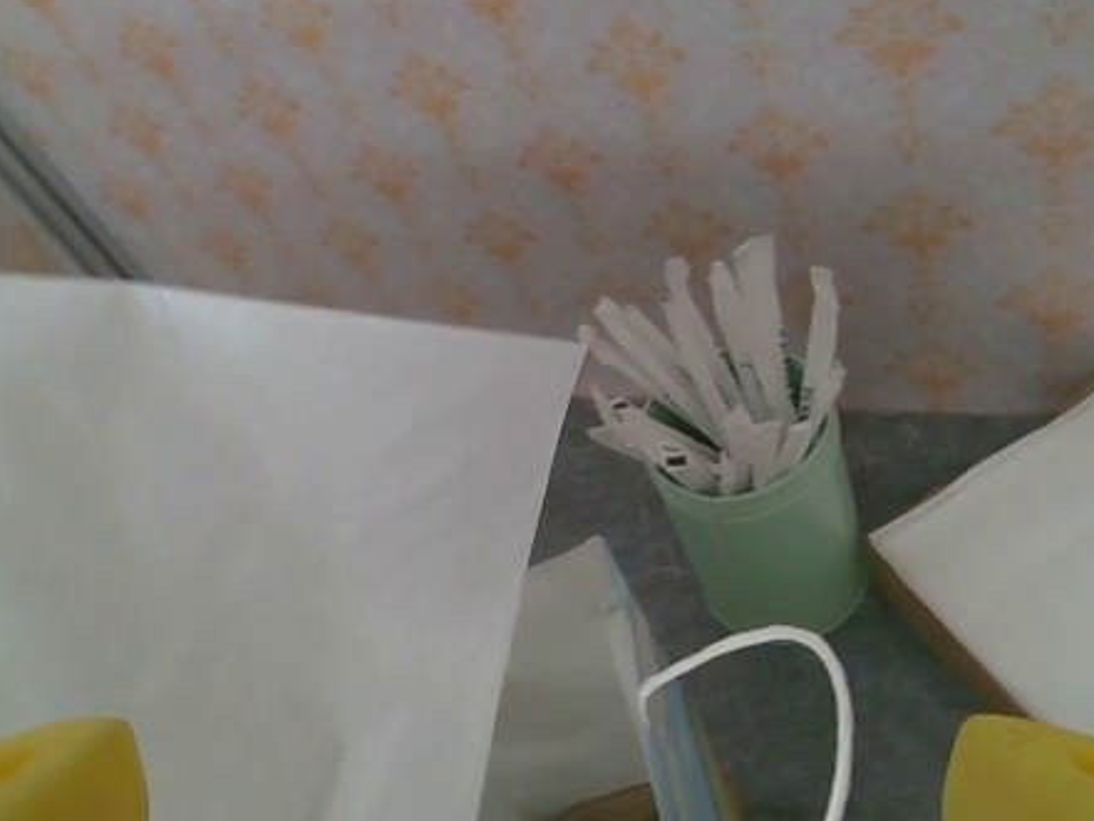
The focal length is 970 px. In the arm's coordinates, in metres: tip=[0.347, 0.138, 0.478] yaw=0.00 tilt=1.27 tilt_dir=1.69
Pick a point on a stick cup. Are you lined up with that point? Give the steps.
Stick cup: at (767, 539)
Where the gripper would land if lowered vertically: below the picture
Gap right in the picture ≈ -0.001 m
Gap up in the picture ≈ 0.270 m
Picture right, in the arm's axes = (cos(yaw), sin(yaw)) = (cos(0.00), sin(0.00)) = (1.000, 0.000)
Picture up, in the arm's axes = (-sin(yaw), cos(yaw)) = (0.000, 1.000)
Move = gap right × picture right + gap up × picture up = -0.001 × (1.000, 0.000) + 0.270 × (0.000, 1.000) = (-0.001, 0.270) m
Target = tip + move = (0.347, 0.138) + (-0.001, 0.270) = (0.346, 0.408) m
Distance to move = √((-0.001)² + 0.270²) = 0.270 m
Lined up (within 0.02 m)? 0.270 ≥ 0.02, so no
